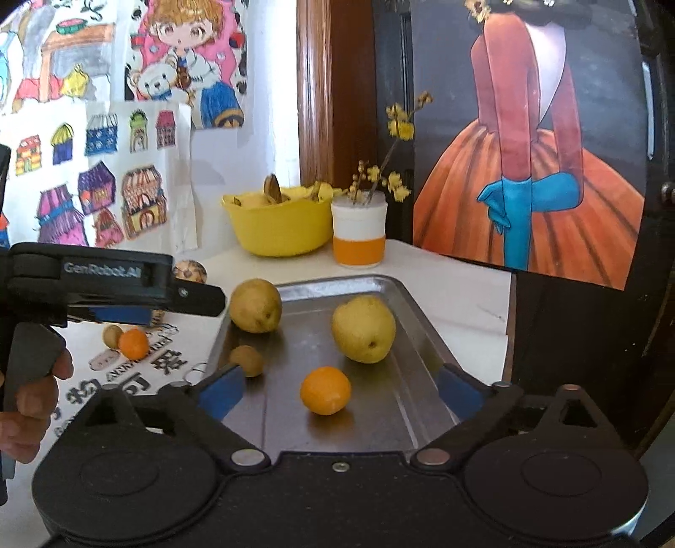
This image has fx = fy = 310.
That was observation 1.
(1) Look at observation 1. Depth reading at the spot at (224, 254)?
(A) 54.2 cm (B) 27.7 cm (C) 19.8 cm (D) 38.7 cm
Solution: (A) 54.2 cm
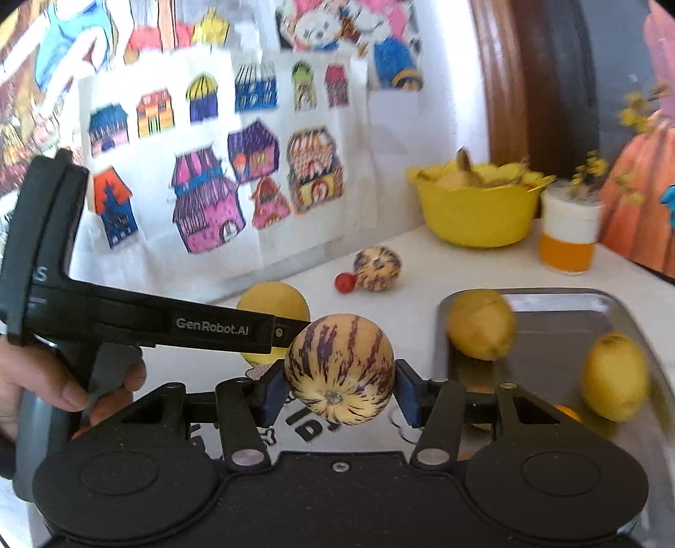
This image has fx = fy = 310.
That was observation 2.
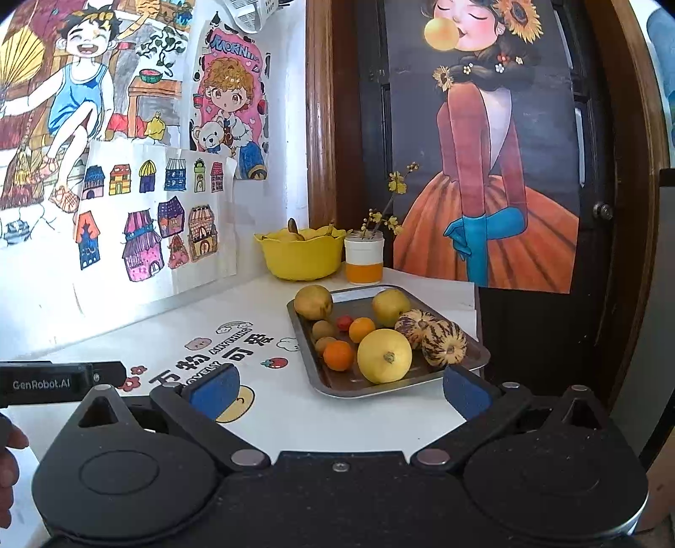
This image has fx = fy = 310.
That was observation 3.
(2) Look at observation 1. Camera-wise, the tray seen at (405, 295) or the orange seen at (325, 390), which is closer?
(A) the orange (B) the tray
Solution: (A) the orange
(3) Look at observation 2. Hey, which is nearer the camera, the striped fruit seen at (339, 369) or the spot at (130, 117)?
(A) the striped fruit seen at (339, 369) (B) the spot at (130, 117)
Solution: (A) the striped fruit seen at (339, 369)
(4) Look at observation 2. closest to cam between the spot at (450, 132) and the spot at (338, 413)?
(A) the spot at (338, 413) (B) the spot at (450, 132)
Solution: (A) the spot at (338, 413)
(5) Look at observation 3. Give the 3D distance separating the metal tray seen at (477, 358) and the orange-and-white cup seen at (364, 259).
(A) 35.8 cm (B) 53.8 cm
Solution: (A) 35.8 cm
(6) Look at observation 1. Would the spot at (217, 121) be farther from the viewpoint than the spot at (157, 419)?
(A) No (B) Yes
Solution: (B) Yes
